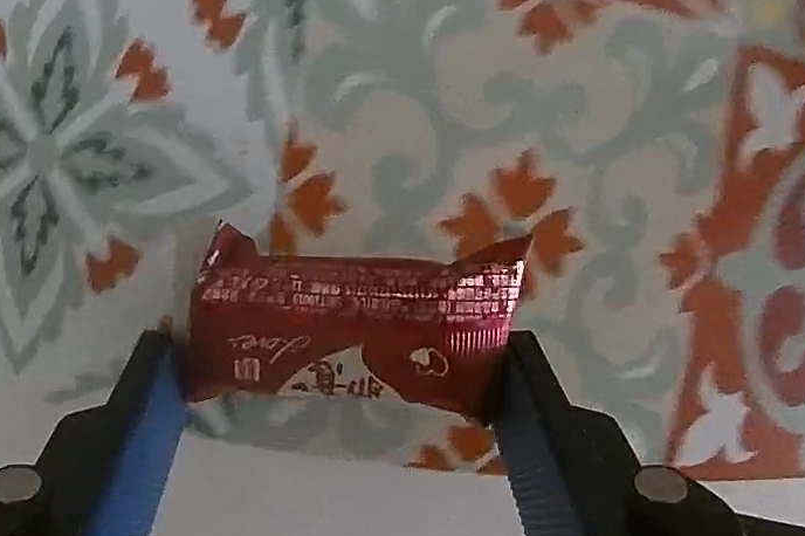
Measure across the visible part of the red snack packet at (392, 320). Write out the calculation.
Real size ≈ 4.9 cm
Edges: (191, 308), (510, 327)
Size in pixels = √((510 − 191)² + (327 − 308)²) = 320 px
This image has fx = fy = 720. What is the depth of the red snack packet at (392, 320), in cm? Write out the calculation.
Distance = focal length × real size ÷ size in pixels = 720 × 4.9 ÷ 320 = 11.0 cm
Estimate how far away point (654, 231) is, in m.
0.139
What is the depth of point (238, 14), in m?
0.134
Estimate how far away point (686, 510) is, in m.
0.069
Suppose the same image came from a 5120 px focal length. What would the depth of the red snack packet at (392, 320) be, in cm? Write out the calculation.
Distance = focal length × real size ÷ size in pixels = 5120 × 4.9 ÷ 320 = 78.4 cm
